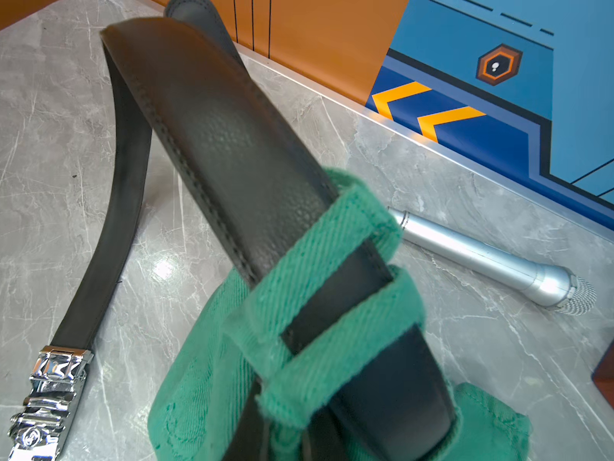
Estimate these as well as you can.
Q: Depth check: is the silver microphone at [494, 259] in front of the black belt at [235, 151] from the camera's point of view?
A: no
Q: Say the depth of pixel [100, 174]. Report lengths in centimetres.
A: About 32 cm from the camera.
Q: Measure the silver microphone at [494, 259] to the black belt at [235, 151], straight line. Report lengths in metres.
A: It's about 0.35 m.
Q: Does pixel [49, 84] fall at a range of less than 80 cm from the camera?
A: yes
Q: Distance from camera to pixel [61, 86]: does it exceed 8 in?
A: yes
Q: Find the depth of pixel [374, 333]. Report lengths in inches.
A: 3 in from the camera.
